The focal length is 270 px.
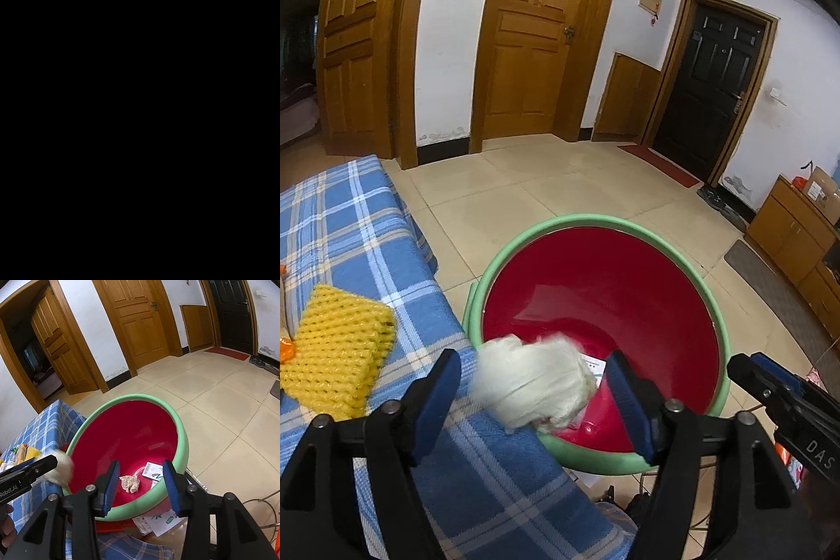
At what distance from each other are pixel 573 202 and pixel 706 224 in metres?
0.99

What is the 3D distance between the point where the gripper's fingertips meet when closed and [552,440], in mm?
59

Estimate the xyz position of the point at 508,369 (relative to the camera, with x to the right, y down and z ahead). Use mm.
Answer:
(-25, 44, 124)

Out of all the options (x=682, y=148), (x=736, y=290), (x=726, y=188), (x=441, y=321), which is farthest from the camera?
(x=682, y=148)

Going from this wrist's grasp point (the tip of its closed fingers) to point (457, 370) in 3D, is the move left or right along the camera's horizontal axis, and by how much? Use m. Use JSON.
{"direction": "left", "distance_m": 0.033}

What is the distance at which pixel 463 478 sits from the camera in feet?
0.33

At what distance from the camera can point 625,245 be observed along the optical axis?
29.8cm

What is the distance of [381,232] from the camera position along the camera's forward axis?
0.615 feet

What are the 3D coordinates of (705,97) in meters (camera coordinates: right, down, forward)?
(1.461, -1.753, 1.828)

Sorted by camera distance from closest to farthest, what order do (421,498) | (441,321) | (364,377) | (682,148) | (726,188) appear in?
(421,498) → (364,377) → (441,321) → (726,188) → (682,148)

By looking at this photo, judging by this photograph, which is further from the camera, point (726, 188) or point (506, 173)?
point (726, 188)

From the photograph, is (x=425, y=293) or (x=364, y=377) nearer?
(x=364, y=377)

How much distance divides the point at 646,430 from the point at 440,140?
1701 mm

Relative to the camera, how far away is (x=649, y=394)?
8.4cm

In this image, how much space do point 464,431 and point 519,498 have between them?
0.05m

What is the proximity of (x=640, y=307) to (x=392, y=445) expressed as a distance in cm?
32.7

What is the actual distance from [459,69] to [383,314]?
5.144 ft

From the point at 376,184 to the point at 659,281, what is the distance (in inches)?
13.67

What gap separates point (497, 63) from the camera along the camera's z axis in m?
1.30

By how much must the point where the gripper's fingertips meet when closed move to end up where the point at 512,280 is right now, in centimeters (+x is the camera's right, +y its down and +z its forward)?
(-3.6, -3.7, 13.4)

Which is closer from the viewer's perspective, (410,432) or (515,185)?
(410,432)

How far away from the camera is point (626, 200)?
4.980 ft

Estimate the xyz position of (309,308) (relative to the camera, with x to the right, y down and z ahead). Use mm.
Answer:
(-167, 19, 117)

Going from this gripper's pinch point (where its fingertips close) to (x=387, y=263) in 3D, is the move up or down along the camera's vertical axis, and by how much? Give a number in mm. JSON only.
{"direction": "up", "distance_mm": 50}

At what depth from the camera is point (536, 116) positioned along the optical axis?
6.141 ft

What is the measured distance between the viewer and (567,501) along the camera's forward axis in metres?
0.10

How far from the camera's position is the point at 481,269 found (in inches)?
36.29
